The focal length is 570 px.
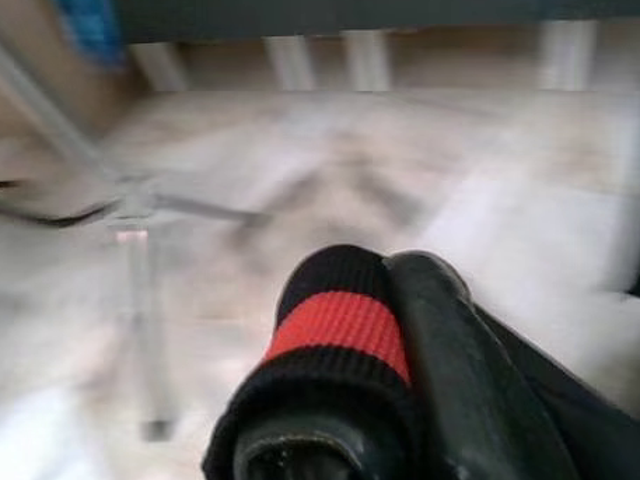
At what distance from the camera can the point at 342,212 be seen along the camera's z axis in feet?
3.640

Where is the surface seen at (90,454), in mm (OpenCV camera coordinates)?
(-371, 347, 880)

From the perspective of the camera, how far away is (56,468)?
876 mm

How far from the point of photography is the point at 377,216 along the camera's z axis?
1.083 meters

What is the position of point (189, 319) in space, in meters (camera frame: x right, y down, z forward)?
(-0.239, 0.147, 1.014)

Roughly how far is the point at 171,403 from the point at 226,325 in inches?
6.36

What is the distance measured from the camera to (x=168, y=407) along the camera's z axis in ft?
2.964

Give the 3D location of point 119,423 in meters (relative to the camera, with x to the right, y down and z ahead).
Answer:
(-0.331, 0.304, 0.904)

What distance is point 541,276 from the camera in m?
0.922

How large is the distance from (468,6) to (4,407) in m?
1.094

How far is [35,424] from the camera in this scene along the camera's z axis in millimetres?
935

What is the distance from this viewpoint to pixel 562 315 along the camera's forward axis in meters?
0.877

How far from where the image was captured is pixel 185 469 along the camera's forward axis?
83.4 centimetres

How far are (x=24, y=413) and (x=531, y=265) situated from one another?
0.906 meters

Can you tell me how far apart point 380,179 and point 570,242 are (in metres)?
0.372

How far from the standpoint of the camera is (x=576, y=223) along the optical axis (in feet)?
3.178
